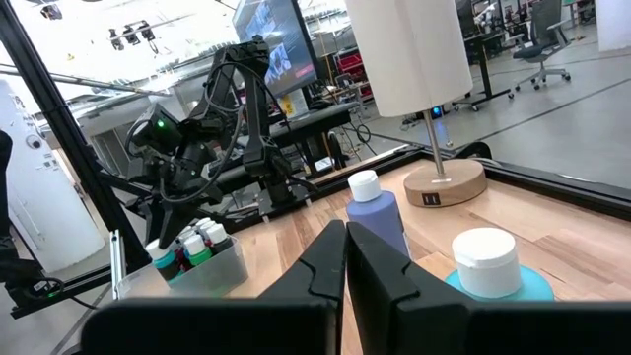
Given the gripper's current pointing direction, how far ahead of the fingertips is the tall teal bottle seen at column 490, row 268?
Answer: 4.7cm
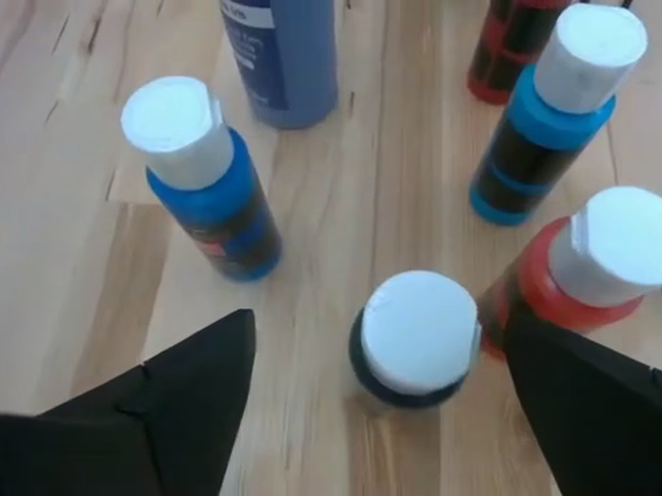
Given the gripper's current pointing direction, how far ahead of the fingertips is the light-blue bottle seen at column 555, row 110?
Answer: 5.8cm
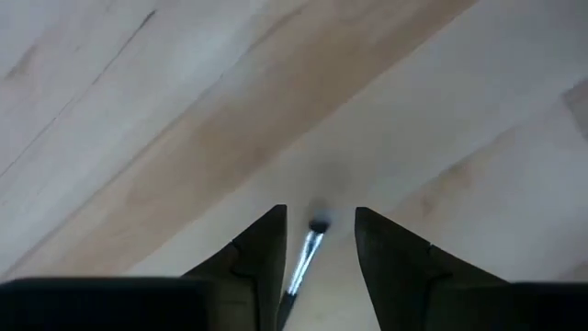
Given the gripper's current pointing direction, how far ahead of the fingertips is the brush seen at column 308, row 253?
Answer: 1.0cm
